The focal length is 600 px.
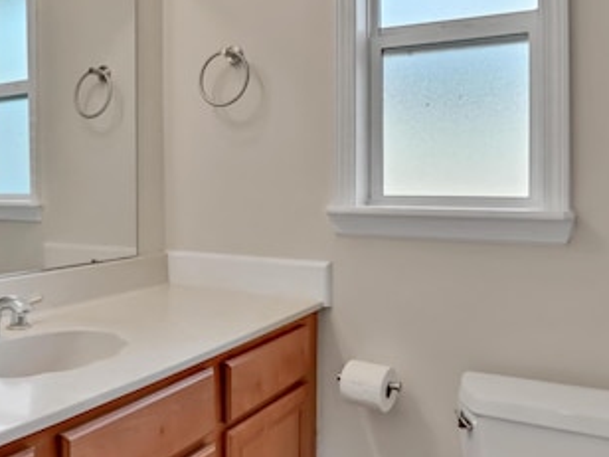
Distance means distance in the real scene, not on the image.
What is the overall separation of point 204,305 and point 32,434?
0.85 m

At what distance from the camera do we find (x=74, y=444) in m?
1.00

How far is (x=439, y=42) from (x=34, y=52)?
116cm

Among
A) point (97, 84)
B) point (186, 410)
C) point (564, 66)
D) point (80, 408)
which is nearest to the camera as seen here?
point (80, 408)

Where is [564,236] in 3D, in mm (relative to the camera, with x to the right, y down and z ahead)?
(627, 12, 1580)

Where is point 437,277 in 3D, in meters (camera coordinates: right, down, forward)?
(0.35, 0.13, 1.73)

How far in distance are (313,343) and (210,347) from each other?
0.57 meters

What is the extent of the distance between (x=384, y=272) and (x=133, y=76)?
103 centimetres

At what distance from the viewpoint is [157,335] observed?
1.44 meters

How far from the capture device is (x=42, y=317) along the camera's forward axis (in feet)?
5.25

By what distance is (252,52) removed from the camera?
1892 mm

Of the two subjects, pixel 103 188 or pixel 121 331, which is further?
pixel 103 188

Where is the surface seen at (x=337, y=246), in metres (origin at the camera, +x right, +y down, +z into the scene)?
(0.09, 0.05, 1.84)

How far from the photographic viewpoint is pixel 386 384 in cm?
174

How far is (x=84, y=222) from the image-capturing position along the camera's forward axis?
180 cm

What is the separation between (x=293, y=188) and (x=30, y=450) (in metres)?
1.13

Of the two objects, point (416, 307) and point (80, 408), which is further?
point (416, 307)

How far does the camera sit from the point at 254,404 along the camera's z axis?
5.06 ft

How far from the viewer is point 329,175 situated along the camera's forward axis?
1820mm

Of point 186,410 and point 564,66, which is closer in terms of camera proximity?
point 186,410

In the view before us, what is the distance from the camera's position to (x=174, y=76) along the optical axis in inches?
80.2

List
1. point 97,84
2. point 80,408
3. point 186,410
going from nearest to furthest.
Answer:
point 80,408 → point 186,410 → point 97,84

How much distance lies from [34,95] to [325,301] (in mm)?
1044
